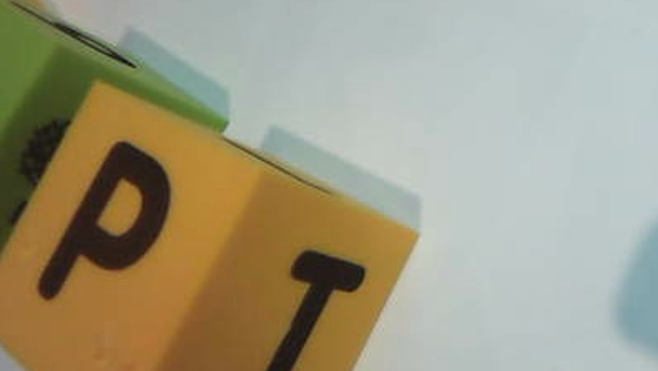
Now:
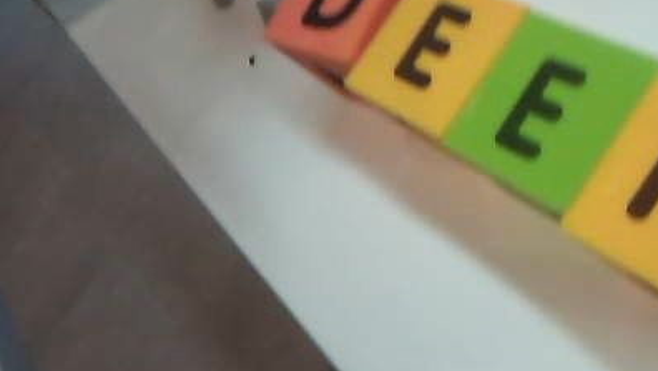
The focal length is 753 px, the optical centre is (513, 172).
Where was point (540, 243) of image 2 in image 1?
hidden
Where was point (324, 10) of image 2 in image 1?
out of view
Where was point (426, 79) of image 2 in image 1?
out of view
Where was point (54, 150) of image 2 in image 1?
out of view
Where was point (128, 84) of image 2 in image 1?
out of view
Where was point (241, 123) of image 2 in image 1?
out of view
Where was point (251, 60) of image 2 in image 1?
out of view
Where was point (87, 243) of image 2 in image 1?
out of view
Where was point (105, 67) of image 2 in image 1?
out of view
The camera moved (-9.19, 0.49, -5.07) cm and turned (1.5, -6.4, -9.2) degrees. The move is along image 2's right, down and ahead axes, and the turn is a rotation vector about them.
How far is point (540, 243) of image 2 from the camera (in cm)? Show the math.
In image 1: hidden, so can't triangulate
Estimated depth ≈ 25.5 cm
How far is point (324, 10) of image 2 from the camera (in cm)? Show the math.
In image 1: out of view, so can't triangulate
Estimated depth ≈ 27.3 cm
